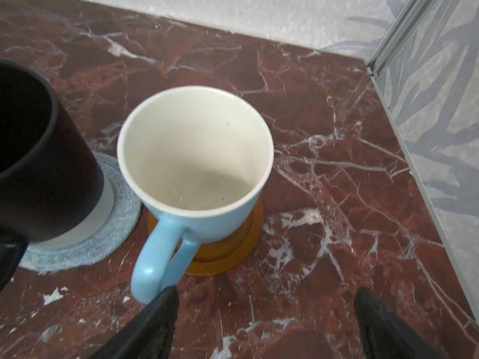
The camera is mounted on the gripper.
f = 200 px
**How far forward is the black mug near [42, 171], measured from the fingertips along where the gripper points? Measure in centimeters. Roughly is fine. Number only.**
3

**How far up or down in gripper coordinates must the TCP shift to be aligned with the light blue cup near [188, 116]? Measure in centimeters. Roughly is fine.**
6 up

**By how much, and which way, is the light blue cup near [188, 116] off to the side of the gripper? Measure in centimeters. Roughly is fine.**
5 left

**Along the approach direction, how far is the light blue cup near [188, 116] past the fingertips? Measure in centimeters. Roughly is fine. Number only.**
8

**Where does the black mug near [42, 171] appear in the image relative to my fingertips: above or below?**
Above.

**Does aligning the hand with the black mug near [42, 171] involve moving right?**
No.

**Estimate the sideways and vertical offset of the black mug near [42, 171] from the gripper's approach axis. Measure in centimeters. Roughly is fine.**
12 left, 5 up

